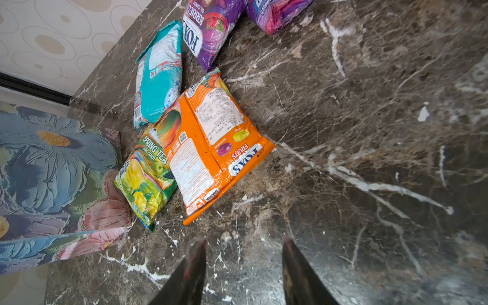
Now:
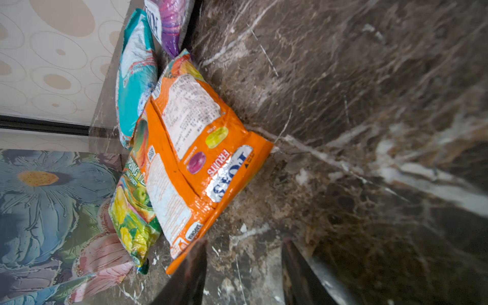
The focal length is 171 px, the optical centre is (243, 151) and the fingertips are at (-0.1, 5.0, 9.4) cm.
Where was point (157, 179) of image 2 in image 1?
[187, 156]
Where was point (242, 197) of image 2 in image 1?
[247, 177]
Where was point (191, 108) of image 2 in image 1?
[224, 113]
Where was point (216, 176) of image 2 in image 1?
[236, 159]
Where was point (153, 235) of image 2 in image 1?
[163, 201]
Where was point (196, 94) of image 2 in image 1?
[227, 104]
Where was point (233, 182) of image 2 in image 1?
[247, 165]
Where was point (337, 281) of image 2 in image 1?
[299, 225]
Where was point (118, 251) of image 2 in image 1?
[116, 216]
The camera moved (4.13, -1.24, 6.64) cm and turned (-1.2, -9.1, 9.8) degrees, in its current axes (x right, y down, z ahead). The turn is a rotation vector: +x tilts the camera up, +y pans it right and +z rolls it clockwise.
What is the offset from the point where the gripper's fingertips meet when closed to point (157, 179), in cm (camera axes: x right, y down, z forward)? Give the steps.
Same point in image 1: (187, 156)
Lens distortion: small
With the camera's turn undone = (187, 156) rotated by (1.2, 9.1, -9.8) degrees = (217, 159)
Disparity in x = 217 - 157 = 60 px
Pixels from centre = 217 - 243 = -26 px
Depth = (focal length × move right - pixels from centre × move ahead) / disparity = (171 × 4.13 - (-26) × 6.64) / 60 = (706.23 - (-172.64)) / 60 = 878.87 / 60 = 14.6 cm
Right of the camera = (x - centre x) × depth / focal length = (157 - 243) × 14.6 / 171 = -7.3 cm
Down from the camera = (y - centre y) × depth / focal length = (179 - 151) × 14.6 / 171 = 2.4 cm
Offset = (right, down, depth) - fingertips = (-7.3, 2.4, 14.6) - (-0.1, 5.0, 9.4) = (-7.2, -2.6, 5.2) cm
Between the fingers? no
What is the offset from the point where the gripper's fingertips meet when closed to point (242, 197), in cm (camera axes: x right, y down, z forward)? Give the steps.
Same point in image 1: (247, 177)
Lens distortion: small
With the camera's turn undone = (247, 177) rotated by (1.2, 9.1, -9.8) degrees = (278, 170)
Disparity in x = 278 - 242 = 36 px
Pixels from centre = 278 - 243 = 35 px
Depth = (focal length × move right - pixels from centre × move ahead) / disparity = (171 × 4.13 - 35 × 6.64) / 36 = (706.23 - 232.4) / 36 = 473.83 / 36 = 13.2 cm
Right of the camera ≈ -0.1 cm
Down from the camera ≈ 3.3 cm
Offset = (right, down, depth) - fingertips = (-0.1, 3.3, 13.2) - (-0.1, 5.0, 9.4) = (0.0, -1.7, 3.8) cm
Between the fingers? no
